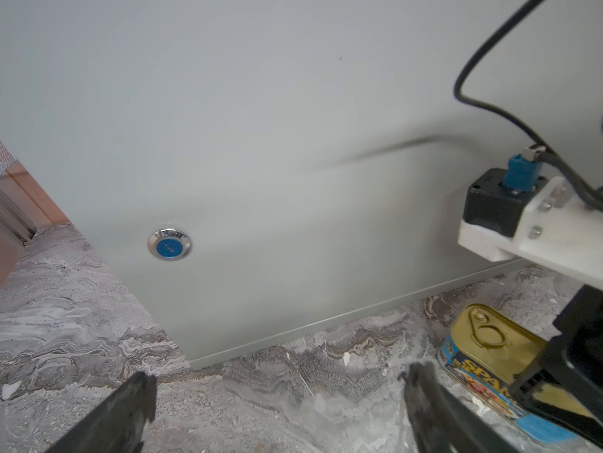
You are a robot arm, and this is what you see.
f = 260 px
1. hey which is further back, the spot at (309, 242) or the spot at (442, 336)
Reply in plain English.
The spot at (442, 336), by depth.
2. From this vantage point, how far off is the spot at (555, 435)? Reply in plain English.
Roughly 214 mm from the viewpoint.
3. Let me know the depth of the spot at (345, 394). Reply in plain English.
252 mm.
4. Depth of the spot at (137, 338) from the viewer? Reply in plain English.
Roughly 298 mm.
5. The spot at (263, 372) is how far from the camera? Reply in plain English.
Somewhere near 267 mm.
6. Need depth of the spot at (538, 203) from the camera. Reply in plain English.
It's about 158 mm away.
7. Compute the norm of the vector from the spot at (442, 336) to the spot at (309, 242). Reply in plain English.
I'd say 193 mm.
